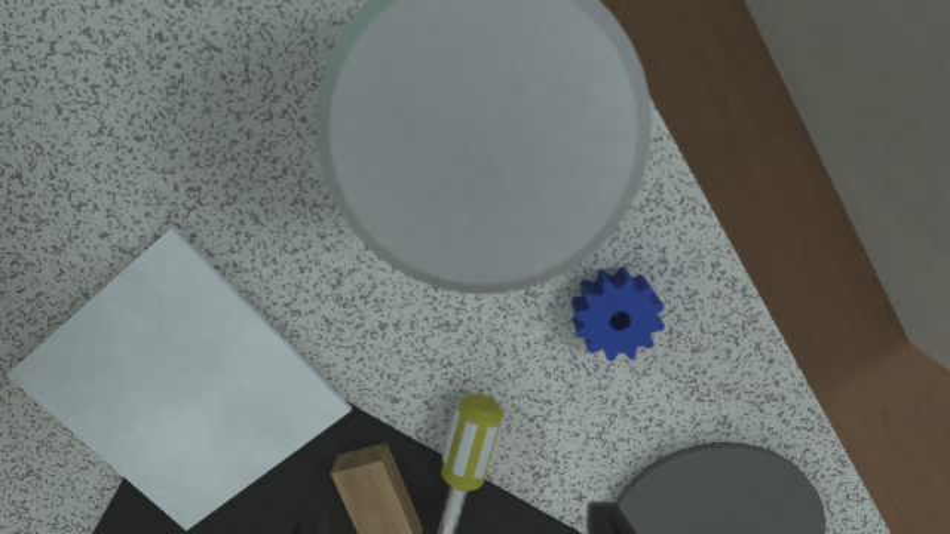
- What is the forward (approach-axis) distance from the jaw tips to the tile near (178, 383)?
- 15.2 cm.
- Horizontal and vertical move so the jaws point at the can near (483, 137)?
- Right by 0.4 cm; up by 5.3 cm.
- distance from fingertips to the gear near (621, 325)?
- 16.5 cm.
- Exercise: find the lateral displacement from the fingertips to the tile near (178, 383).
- Left by 12.7 cm.
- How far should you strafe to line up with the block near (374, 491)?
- Left by 4.2 cm.
